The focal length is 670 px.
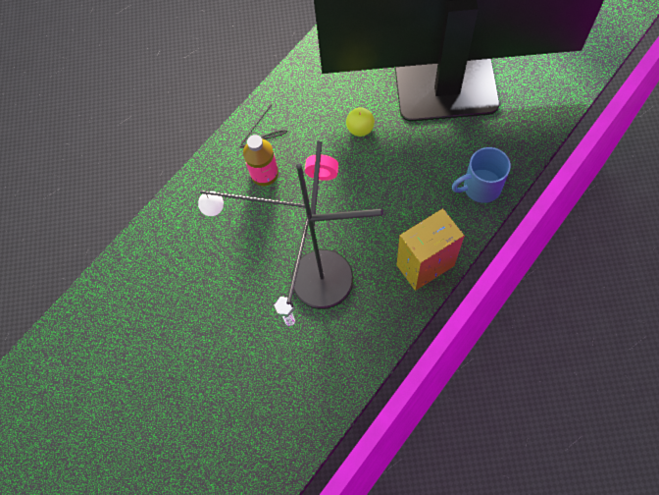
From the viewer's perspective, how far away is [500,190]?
1376mm

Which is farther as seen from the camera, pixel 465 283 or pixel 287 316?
pixel 465 283

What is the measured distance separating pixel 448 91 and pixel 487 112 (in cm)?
9.8

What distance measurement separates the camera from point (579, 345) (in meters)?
2.087

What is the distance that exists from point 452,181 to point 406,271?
0.801 ft

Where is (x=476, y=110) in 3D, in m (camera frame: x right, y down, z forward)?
(0.324, -0.302, 1.478)

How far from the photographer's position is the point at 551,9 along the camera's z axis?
1298 mm

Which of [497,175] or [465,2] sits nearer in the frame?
[465,2]

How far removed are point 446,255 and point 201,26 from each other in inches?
71.20

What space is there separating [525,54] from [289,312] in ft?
2.708

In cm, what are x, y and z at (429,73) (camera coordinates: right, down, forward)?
(22.7, -39.6, 152.2)

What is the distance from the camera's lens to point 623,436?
6.493 feet

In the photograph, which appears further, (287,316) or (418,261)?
(418,261)

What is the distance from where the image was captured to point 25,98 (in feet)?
8.417

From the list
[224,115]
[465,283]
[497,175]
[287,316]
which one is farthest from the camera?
[224,115]

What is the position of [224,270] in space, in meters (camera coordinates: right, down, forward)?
(-0.219, 0.048, 1.381)

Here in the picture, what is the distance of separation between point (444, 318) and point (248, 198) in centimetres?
125.1

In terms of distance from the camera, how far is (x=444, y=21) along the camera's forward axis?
1.299 m

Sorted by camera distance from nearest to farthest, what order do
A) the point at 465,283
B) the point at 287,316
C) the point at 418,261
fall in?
the point at 287,316, the point at 418,261, the point at 465,283

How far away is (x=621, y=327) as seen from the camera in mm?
2100

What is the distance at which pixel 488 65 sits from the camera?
152.0 centimetres

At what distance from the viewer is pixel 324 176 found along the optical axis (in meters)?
1.178

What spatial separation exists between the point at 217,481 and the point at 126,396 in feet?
0.809
